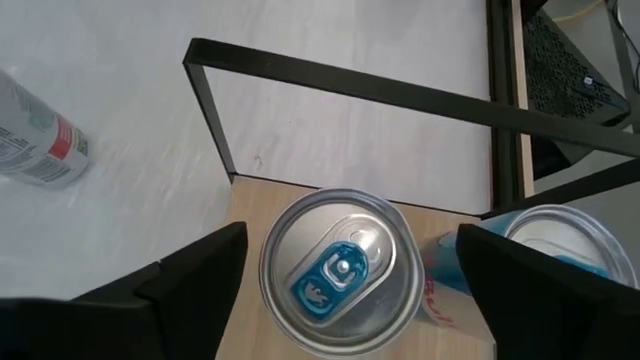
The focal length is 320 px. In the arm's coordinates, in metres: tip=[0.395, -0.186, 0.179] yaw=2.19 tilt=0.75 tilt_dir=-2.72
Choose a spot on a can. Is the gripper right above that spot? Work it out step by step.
Can: pixel (343, 275)
Spot straight below the gripper: (341, 245)
Error right in the image ≈ 0.000 m
Error up in the image ≈ -0.011 m
Image right, in the arm's axes = (cos(yaw), sin(yaw)) = (cos(2.19), sin(2.19)) = (-0.580, 0.814)
Image up, in the arm's axes = (-sin(yaw), cos(yaw)) = (-0.814, -0.580)
Move = error right × image right + error up × image up = 0.000 × (-0.580, 0.814) + (-0.011) × (-0.814, -0.580) = (0.009, 0.006) m
New position = tip + move = (0.395, -0.186) + (0.009, 0.006) = (0.404, -0.180) m
Length of the move = √(0.009² + 0.006²) = 0.011 m
Lined up (within 0.02 m)? 0.011 < 0.02, so yes
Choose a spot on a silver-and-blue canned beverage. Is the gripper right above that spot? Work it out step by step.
Silver-and-blue canned beverage: pixel (554, 229)
Spot straight below the gripper: (341, 245)
Error right in the image ≈ 0.075 m
Error up in the image ≈ 0.004 m
Image right, in the arm's axes = (cos(yaw), sin(yaw)) = (cos(2.19), sin(2.19)) = (-0.580, 0.814)
Image up, in the arm's axes = (-sin(yaw), cos(yaw)) = (-0.814, -0.580)
Move = error right × image right + error up × image up = 0.075 × (-0.580, 0.814) + 0.004 × (-0.814, -0.580) = (-0.047, 0.059) m
New position = tip + move = (0.395, -0.186) + (-0.047, 0.059) = (0.348, -0.127) m
Length of the move = √((-0.047)² + 0.059²) = 0.075 m
Lined up (within 0.02 m)? 0.075 ≥ 0.02, so no
